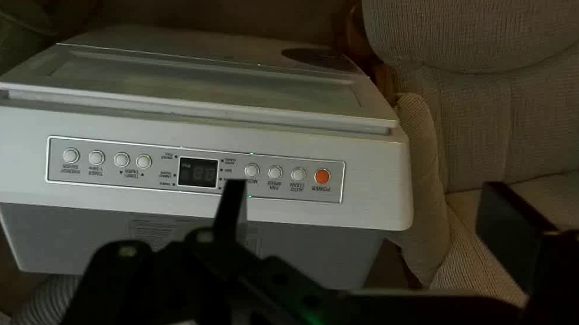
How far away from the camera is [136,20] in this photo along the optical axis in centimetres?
115.0

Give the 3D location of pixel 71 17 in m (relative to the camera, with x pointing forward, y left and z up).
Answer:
(1.037, 0.535, 0.357)

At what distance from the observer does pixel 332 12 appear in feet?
3.864

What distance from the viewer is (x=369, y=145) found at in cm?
47.8

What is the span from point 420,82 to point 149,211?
0.603 metres

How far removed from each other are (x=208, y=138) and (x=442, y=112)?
0.577 m

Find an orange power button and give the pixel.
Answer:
(322, 176)

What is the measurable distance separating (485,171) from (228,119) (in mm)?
672

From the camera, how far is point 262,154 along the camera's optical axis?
466 millimetres

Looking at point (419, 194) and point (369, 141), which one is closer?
point (369, 141)

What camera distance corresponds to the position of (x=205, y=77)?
1.762 feet

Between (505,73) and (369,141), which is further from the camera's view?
(505,73)

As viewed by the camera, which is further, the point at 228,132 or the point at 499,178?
the point at 499,178

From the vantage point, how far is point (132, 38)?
27.27 inches

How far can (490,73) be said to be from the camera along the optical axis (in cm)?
85.9

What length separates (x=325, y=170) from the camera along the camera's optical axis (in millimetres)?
475

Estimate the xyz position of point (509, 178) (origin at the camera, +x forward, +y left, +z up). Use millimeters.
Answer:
(946, -473, -35)

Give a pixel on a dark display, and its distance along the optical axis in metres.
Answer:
(198,173), 0.460 metres

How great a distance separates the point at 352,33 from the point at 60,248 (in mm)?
689
